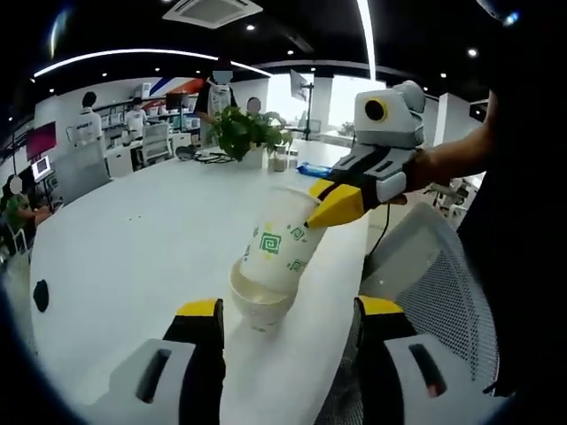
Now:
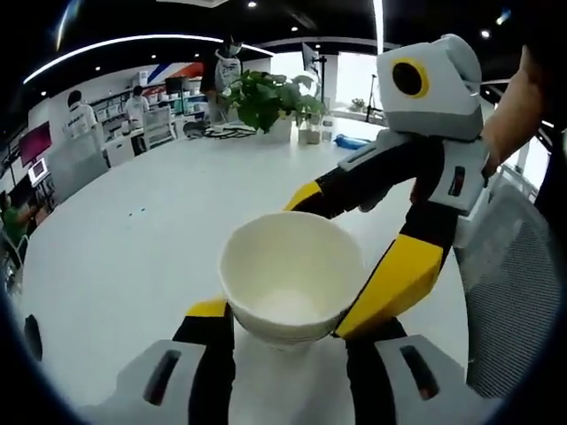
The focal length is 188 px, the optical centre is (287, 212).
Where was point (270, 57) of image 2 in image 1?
[268, 77]
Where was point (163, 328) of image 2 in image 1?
[143, 282]
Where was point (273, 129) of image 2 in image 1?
[245, 159]
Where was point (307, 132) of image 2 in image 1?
[275, 161]
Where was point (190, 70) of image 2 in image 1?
[192, 85]
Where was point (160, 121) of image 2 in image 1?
[159, 135]
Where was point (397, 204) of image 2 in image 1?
hidden
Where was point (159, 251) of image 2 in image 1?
[148, 242]
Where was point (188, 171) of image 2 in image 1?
[174, 190]
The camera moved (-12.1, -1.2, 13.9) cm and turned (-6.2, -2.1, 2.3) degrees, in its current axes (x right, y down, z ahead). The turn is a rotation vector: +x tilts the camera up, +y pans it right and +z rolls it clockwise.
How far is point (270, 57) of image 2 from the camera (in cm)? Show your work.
Match in image 1: (268, 77)
Lens distortion: too large to triangulate
Estimated depth ≈ 457.8 cm
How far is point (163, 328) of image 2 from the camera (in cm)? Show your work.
Match in image 1: (143, 282)
Lens distortion: too large to triangulate
Estimated depth ≈ 14.0 cm
